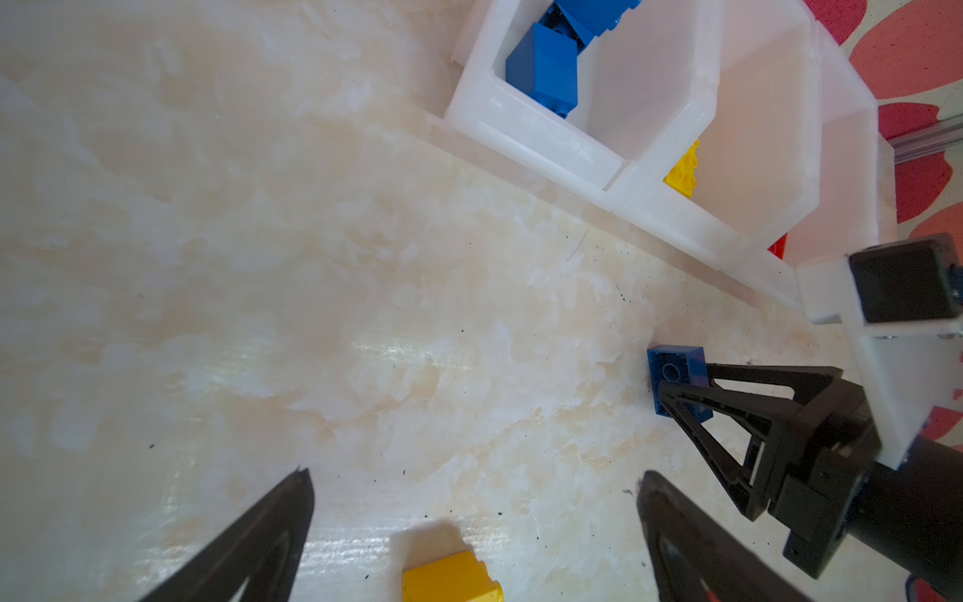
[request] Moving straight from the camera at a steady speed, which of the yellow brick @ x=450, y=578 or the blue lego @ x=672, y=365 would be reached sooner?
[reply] the yellow brick
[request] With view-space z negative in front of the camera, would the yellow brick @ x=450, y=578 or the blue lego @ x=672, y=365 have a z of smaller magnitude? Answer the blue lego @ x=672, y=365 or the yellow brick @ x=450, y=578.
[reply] the yellow brick
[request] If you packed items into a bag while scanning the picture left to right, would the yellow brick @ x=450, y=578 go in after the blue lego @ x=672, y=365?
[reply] no
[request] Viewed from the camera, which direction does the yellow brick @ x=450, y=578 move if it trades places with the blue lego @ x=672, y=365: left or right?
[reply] right
